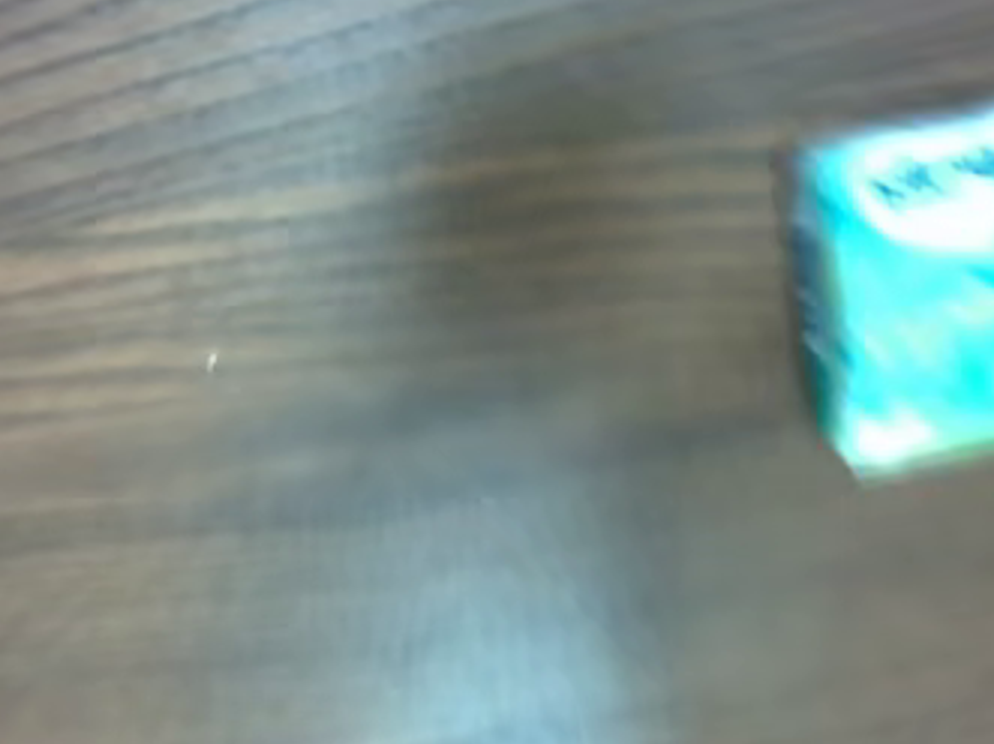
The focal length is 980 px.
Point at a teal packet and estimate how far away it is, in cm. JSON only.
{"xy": [938, 196], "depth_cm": 19.9}
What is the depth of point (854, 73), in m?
0.215
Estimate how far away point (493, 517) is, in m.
0.263
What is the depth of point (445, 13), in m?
0.213
